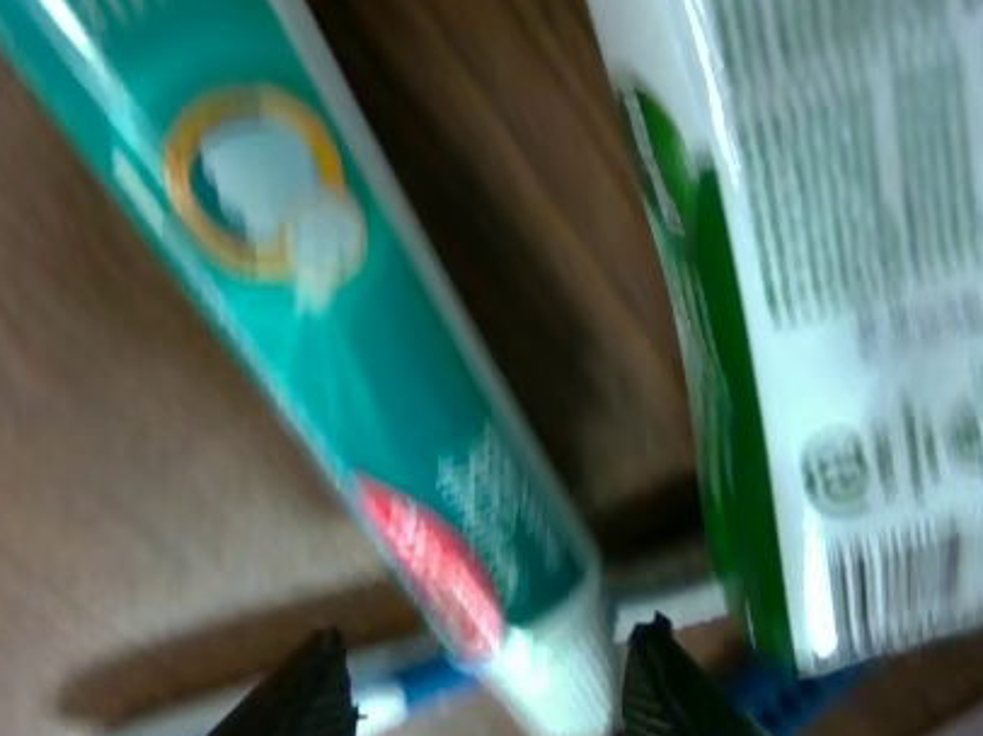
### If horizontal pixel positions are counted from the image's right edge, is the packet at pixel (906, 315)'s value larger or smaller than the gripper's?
Smaller

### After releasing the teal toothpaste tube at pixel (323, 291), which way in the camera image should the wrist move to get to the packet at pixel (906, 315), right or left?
Right

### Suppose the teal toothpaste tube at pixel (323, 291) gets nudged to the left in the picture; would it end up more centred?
No

